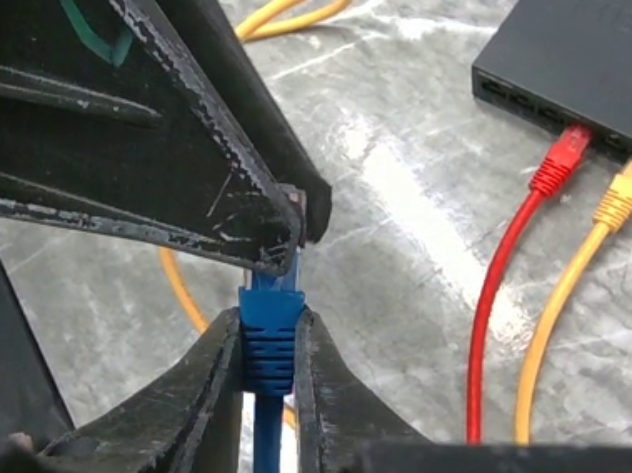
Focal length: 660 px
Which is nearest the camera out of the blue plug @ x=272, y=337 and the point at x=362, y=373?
The blue plug @ x=272, y=337
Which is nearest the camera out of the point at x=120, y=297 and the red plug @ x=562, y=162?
The red plug @ x=562, y=162
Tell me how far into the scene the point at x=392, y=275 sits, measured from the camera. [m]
0.307 m
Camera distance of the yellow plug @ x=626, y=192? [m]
0.275 m
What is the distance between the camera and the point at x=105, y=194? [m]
0.128 m
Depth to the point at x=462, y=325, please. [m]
0.291 m
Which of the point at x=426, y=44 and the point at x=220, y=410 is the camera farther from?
The point at x=426, y=44
